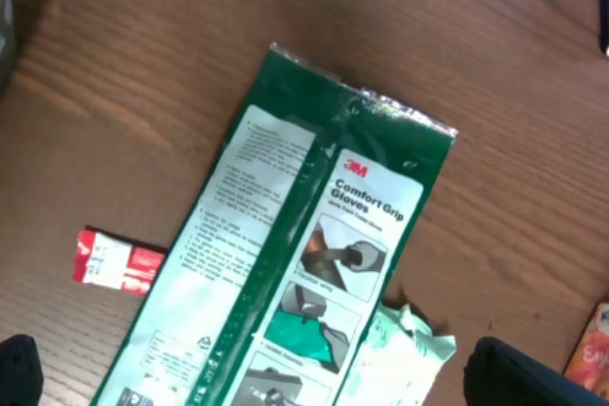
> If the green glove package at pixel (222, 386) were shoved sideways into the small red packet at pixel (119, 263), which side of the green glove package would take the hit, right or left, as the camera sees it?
left
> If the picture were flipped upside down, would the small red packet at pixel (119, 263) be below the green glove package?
yes
